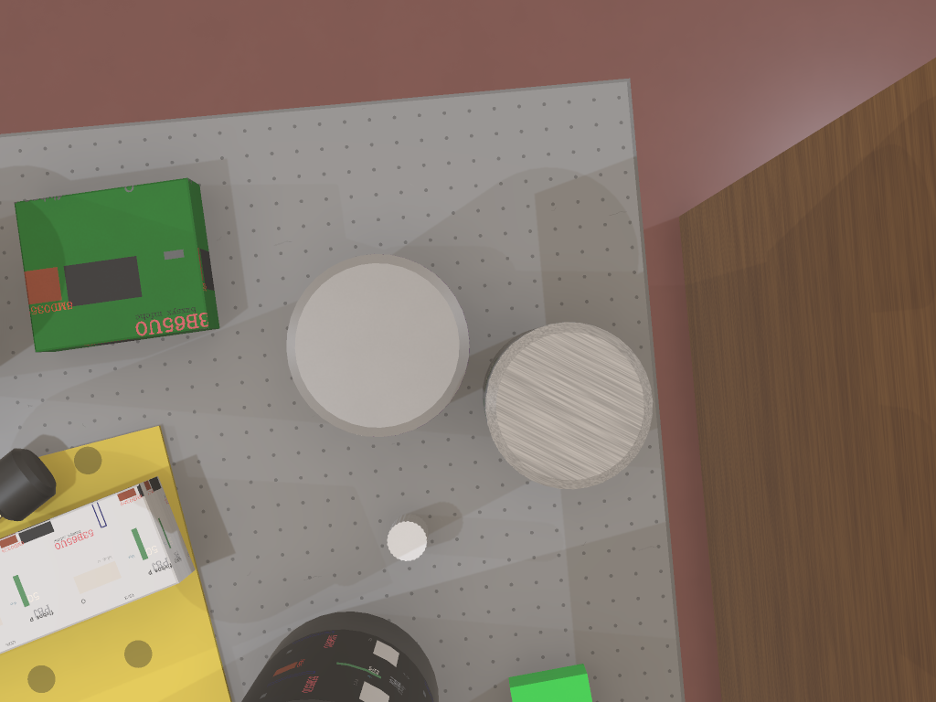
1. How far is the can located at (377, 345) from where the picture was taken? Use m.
about 0.511 m
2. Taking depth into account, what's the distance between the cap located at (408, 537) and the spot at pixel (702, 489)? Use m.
about 0.988 m
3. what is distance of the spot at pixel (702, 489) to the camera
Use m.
about 1.530 m
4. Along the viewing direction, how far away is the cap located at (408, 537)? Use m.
about 0.595 m
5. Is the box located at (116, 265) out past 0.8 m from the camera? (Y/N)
N
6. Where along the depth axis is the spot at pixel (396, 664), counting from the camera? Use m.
about 0.553 m
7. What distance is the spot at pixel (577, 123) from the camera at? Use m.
about 0.620 m
